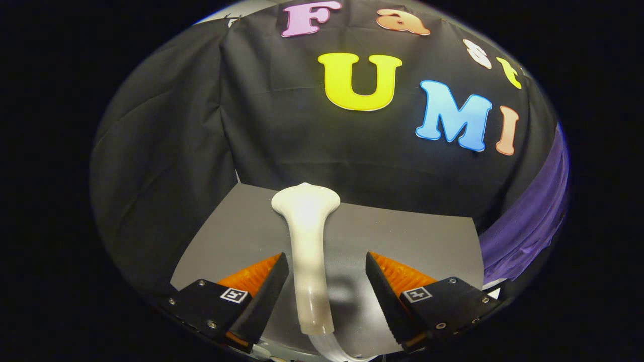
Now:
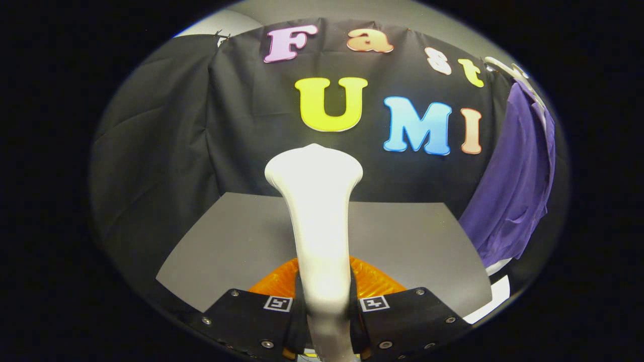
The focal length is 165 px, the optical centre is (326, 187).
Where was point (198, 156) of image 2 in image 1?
[213, 133]
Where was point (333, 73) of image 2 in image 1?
[362, 49]
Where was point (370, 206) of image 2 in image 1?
[394, 213]
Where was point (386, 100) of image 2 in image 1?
[422, 84]
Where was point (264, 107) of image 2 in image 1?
[284, 82]
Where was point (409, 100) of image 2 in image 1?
[447, 88]
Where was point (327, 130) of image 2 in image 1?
[355, 109]
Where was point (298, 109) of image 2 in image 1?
[321, 85]
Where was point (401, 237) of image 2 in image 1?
[416, 258]
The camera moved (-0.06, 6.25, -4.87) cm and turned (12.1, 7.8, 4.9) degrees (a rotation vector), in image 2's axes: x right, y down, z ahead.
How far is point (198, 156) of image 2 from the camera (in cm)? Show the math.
Match in image 1: (213, 133)
Lens distortion: too large to triangulate
Depth by eye ≈ 56.4 cm
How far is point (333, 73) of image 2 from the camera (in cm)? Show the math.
Match in image 1: (362, 49)
Lens distortion: too large to triangulate
Depth by eye ≈ 58.2 cm
